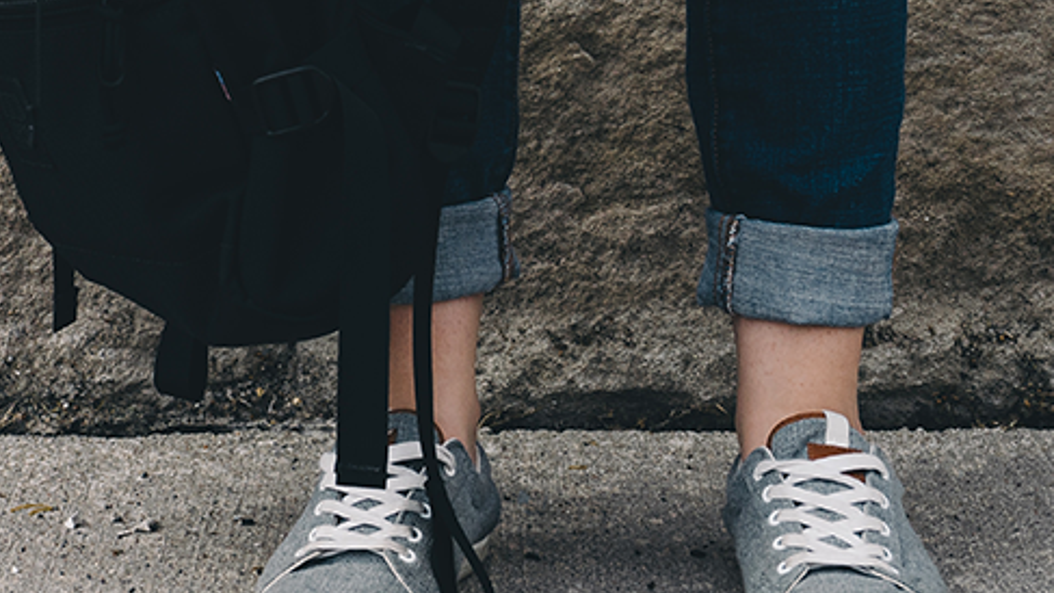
<question>Depth estimate for the gray canvas sneaker at (834, 555), please. Give it in metres.</question>
<answer>1.52 m</answer>
<question>Find the distance between the rolled denim cuff at (797, 271) and the camera. Give it in metres.</question>
<answer>1.57 m</answer>
<question>How far apart are the black webbing strap at (436, 479) and the rolled denim cuff at (797, 271) in real space, point to point? Give it in metres.</question>
<answer>0.28 m</answer>
<question>Is the black webbing strap at (436, 479) more than 3 m from where the picture was taken? (yes/no)</question>
<answer>No</answer>
<question>From this vantage point, how far off is pixel (310, 46)? Give it in metres.</question>
<answer>1.47 m</answer>
